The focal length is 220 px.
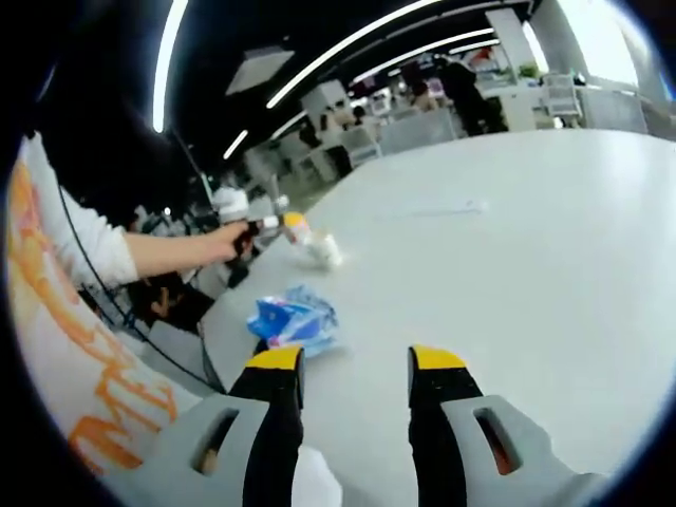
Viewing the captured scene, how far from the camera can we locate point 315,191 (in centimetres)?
451.2

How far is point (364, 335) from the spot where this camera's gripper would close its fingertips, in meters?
0.205

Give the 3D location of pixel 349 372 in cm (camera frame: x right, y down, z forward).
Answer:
(-0.2, 17.3, 27.5)

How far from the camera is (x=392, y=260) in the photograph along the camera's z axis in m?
0.430

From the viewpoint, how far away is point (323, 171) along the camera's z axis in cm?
437.8

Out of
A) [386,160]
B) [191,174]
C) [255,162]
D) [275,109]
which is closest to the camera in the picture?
[386,160]

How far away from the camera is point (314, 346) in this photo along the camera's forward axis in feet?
0.977

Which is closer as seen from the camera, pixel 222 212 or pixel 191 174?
pixel 222 212

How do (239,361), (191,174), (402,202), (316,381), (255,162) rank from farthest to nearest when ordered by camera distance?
(255,162)
(191,174)
(402,202)
(239,361)
(316,381)

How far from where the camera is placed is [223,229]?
399mm

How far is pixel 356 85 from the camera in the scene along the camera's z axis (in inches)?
121.04

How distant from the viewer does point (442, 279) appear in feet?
1.080

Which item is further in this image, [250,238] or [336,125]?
[336,125]

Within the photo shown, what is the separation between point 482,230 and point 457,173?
0.986 ft

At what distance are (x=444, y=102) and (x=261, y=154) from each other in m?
3.689

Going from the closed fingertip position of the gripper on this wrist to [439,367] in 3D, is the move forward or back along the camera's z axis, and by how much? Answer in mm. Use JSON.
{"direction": "back", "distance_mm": 48}

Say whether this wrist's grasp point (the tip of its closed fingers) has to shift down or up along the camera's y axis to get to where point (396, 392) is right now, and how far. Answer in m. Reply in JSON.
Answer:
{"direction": "down", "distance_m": 0.118}

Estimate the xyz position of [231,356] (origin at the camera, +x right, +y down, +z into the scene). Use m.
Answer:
(-0.265, 0.245, 0.407)

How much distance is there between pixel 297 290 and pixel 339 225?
28.9 centimetres

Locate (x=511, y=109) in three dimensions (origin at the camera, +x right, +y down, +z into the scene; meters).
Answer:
(1.997, -1.708, 1.819)

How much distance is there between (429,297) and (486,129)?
2860mm

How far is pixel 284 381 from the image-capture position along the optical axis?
68mm

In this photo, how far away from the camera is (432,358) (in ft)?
0.284

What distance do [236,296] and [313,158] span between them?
13.744ft

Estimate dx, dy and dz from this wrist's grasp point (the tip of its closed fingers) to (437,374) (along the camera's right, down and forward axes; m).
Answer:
(0.024, -0.004, -0.053)

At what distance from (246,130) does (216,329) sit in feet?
15.487
